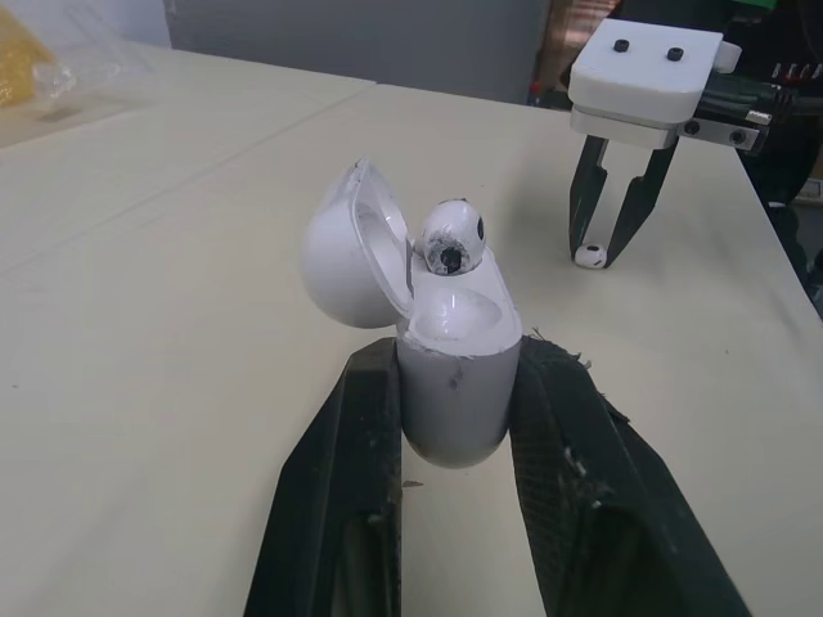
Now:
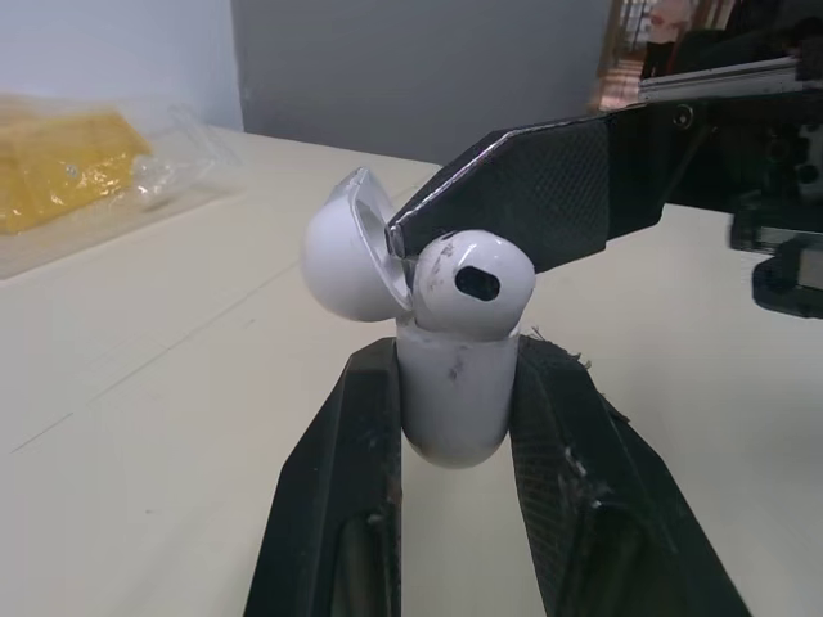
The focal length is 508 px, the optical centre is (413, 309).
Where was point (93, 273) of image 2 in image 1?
out of view
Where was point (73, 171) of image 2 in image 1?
out of view
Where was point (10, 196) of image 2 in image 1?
out of view
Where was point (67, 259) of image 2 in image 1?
out of view
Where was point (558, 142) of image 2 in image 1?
moved
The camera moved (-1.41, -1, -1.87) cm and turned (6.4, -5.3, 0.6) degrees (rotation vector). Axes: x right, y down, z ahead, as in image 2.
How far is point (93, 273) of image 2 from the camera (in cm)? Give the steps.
Same point in image 1: out of view, so can't triangulate
Estimated depth ~ 34.9 cm
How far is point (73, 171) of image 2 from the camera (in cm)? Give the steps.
Same point in image 1: out of view, so can't triangulate
Estimated depth ~ 41.2 cm
